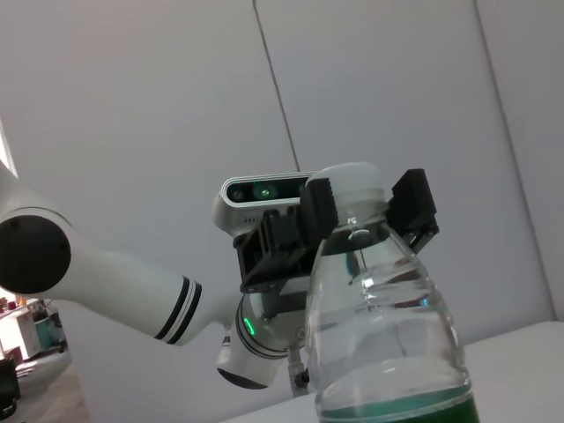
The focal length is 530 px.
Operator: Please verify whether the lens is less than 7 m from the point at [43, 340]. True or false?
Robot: true
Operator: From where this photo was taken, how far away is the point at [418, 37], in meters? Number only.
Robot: 0.849
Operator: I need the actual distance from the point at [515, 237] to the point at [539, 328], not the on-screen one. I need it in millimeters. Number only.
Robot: 147
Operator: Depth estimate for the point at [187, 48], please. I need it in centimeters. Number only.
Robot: 81.5
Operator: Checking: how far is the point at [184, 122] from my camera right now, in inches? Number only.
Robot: 32.2
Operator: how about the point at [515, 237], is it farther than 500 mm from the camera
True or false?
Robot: true
